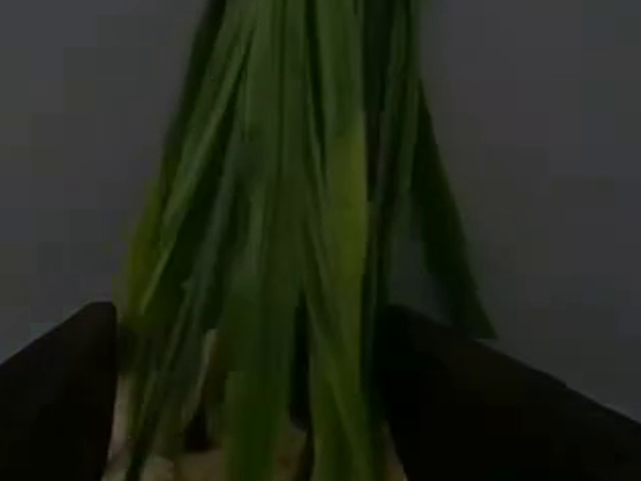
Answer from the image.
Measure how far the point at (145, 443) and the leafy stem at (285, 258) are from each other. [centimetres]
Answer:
3.8 centimetres.
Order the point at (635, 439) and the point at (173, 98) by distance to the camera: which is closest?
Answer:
The point at (635, 439).
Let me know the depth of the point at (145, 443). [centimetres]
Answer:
10.3 centimetres.
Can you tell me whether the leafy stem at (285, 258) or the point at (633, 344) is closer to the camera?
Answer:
The leafy stem at (285, 258).
